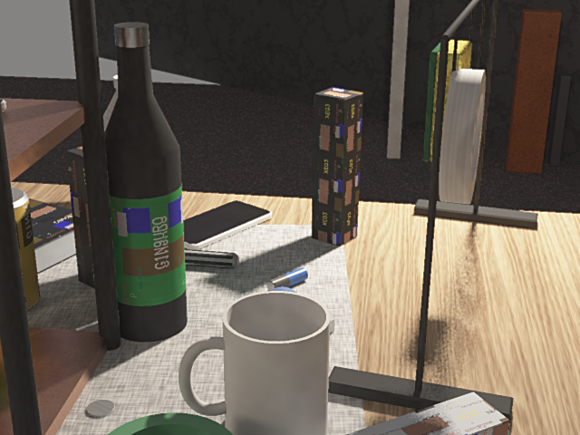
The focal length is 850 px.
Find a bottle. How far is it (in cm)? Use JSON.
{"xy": [144, 199], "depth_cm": 78.0}
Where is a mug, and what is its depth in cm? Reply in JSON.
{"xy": [266, 369], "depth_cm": 64.2}
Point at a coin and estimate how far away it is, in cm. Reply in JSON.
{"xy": [100, 408], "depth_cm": 73.1}
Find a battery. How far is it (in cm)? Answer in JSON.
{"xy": [288, 279], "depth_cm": 94.0}
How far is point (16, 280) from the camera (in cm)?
58.8
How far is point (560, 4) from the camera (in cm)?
377.3
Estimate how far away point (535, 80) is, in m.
3.658
